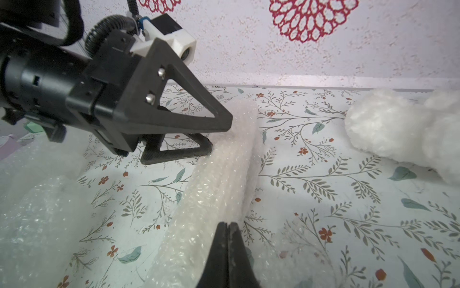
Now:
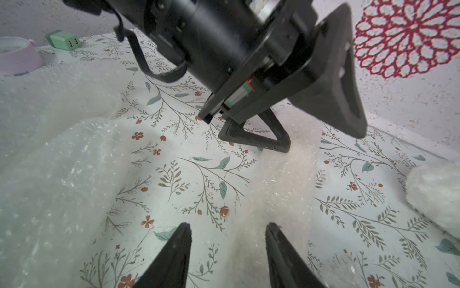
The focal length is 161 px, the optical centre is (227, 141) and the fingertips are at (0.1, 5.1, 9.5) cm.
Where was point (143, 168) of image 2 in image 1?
[109, 206]
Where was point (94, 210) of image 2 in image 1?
[48, 255]
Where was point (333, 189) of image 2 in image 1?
[284, 161]
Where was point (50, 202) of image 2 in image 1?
[2, 260]
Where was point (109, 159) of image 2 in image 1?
[55, 208]
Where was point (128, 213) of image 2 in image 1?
[96, 250]
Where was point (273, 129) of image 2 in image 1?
[193, 138]
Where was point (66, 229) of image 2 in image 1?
[20, 278]
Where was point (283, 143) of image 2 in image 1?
[202, 147]
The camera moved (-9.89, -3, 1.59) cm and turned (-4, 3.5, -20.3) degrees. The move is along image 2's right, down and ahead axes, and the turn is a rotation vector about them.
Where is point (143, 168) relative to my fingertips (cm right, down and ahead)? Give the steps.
Match in image 1: (109, 206)
Lens distortion: small
Without the rotation = (109, 206) rotated by (4, -3.5, 20.3) degrees = (81, 149)
Disparity in x = 81 - 143 = -62 px
Pixels from centre = 81 - 227 = -146 px
Depth = (focal length × move right - pixels from centre × move ahead) / disparity = (161 × (-9.89) - (-146) × 1.59) / (-62) = (-1592.29 - (-232.14)) / (-62) = -1360.15 / (-62) = 21.9 cm
Right of the camera ≈ -11.5 cm
Down from the camera ≈ 3.5 cm
Offset = (right, down, depth) - fingertips = (-11.5, 3.5, 21.9) - (0.1, 5.1, 9.5) = (-11.6, -1.6, 12.4) cm
If I closed now, would that point be between the fingertips? no
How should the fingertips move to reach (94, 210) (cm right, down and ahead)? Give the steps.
Match in image 1: (48, 255)
Lens distortion: small
Without the rotation = (48, 255) rotated by (4, -3.5, 20.3) degrees = (2, 175)
Disparity in x = 2 - 94 = -92 px
Pixels from centre = 2 - 227 = -225 px
Depth = (focal length × move right - pixels from centre × move ahead) / disparity = (161 × (-9.89) - (-225) × 1.59) / (-92) = (-1592.29 - (-357.75)) / (-92) = -1234.54 / (-92) = 13.4 cm
Right of the camera ≈ -11.1 cm
Down from the camera ≈ 5.4 cm
Offset = (right, down, depth) - fingertips = (-11.1, 5.4, 13.4) - (0.1, 5.1, 9.5) = (-11.2, 0.3, 3.9) cm
If I closed now, would that point be between the fingertips? no
